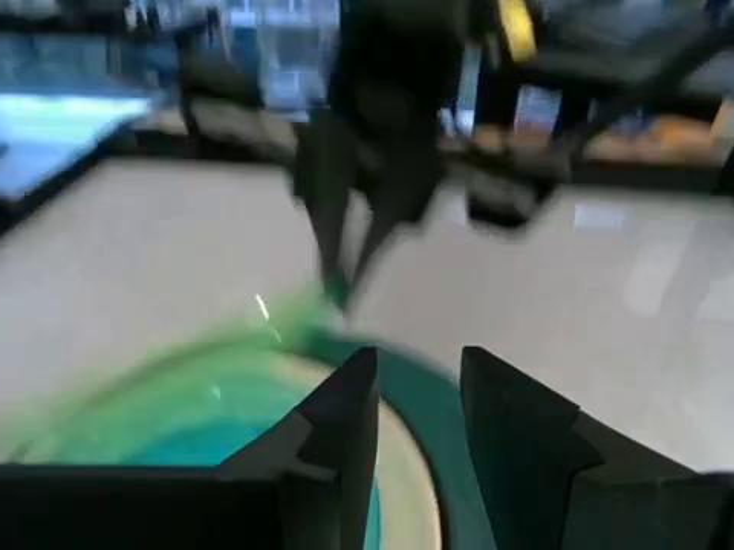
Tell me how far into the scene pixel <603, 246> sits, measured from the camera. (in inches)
17.7 inches

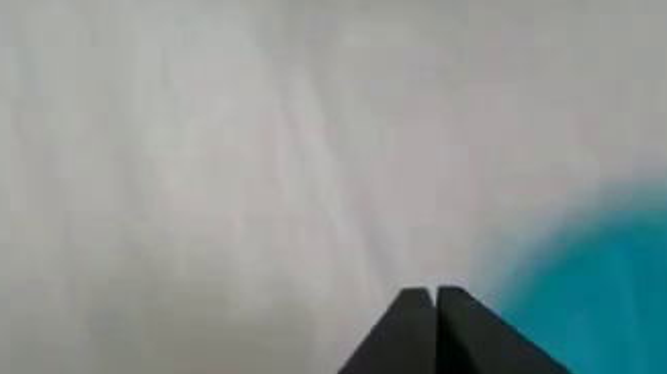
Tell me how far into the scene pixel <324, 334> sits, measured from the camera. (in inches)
6.3 inches

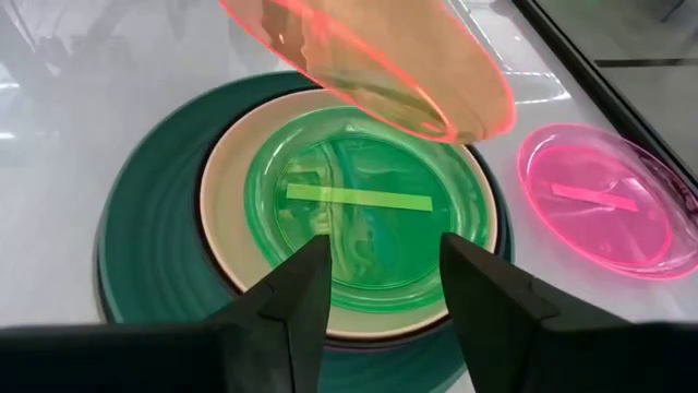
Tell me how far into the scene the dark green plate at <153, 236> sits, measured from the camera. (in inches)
8.5 inches

